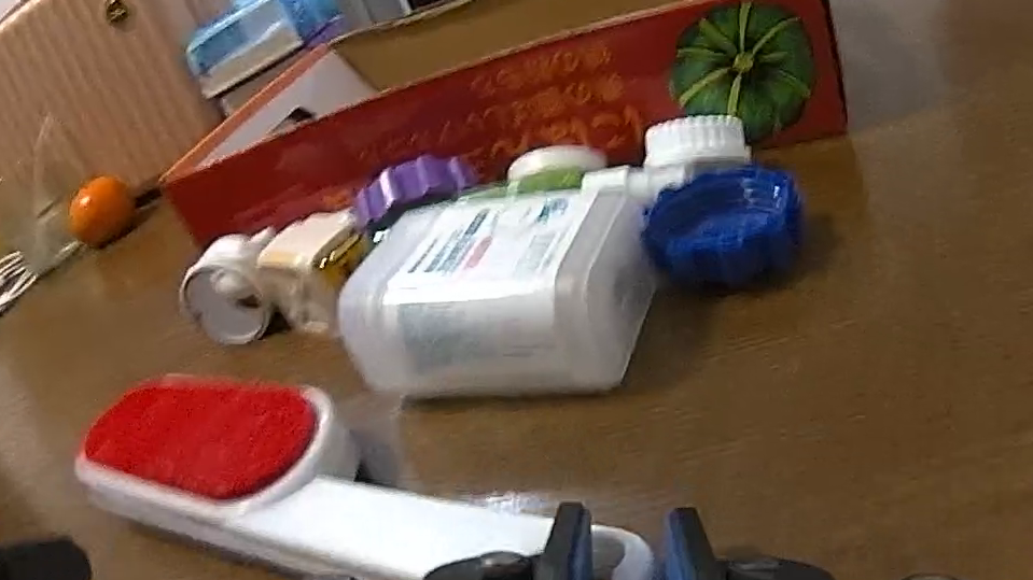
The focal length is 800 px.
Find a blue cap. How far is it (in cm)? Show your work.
Position in the image: (728, 228)
Edges: (645, 244), (802, 216)
Size in pixels = sqrt((802 - 645)^2 + (244 - 216)^2) = 159 px
Physical size: about 5.0 cm
Depth = focal length * physical size / size in pixels = 800 * 5.0 / 159 = 25.2 cm
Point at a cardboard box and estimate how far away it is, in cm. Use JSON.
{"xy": [710, 15], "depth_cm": 28.3}
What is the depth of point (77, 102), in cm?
58.4
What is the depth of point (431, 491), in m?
0.220
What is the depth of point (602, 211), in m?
0.235
